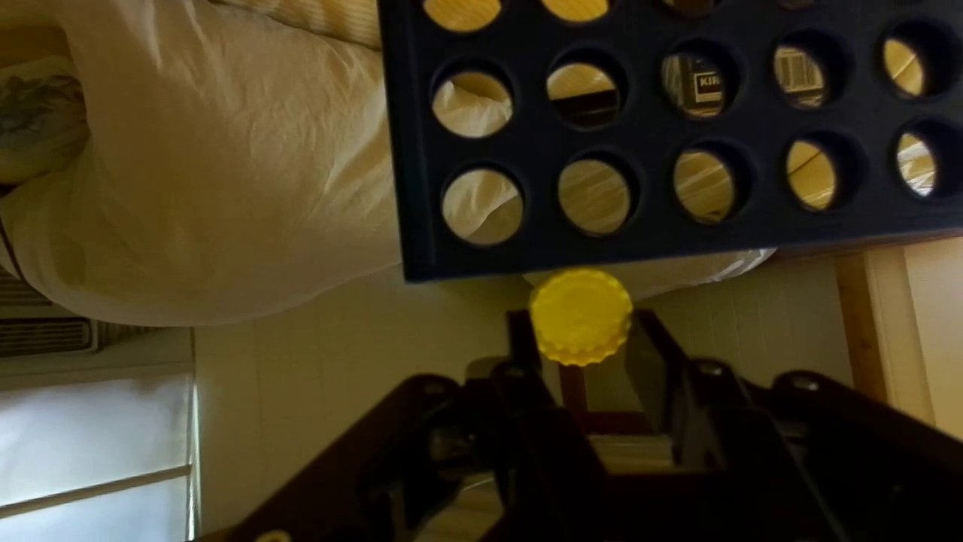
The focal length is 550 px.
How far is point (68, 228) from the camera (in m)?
0.46
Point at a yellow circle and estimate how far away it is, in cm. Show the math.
Position in the image: (580, 309)
Edges: (570, 270), (595, 362)
Apparent size = √((595 − 570)² + (362 − 270)²) = 95 px
Physical size ≈ 2.8 cm
Depth = focal length × physical size / apparent size = 550 × 2.8 / 95 = 16.2 cm
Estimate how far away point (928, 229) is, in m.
0.17
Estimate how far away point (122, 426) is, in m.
1.08
